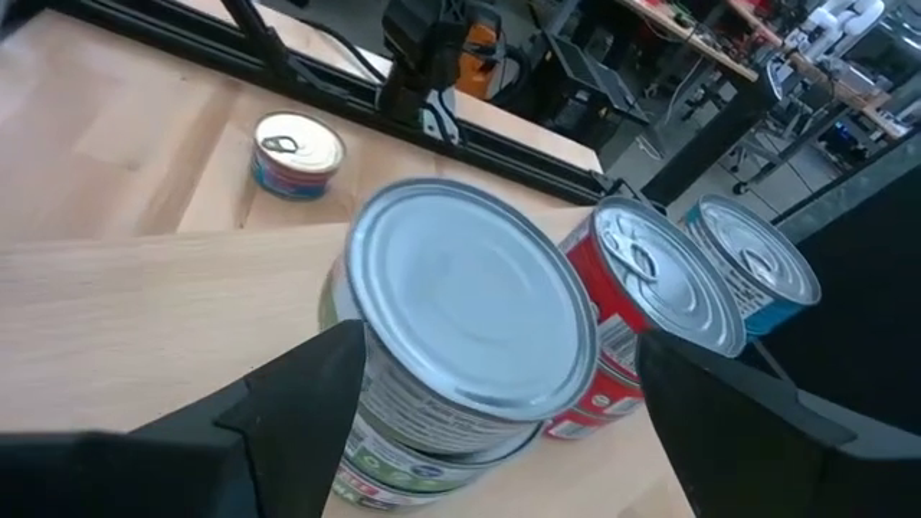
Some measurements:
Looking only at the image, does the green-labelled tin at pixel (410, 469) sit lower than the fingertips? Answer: yes
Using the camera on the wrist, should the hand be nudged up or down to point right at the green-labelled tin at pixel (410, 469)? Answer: down
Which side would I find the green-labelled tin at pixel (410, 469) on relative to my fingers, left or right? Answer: left
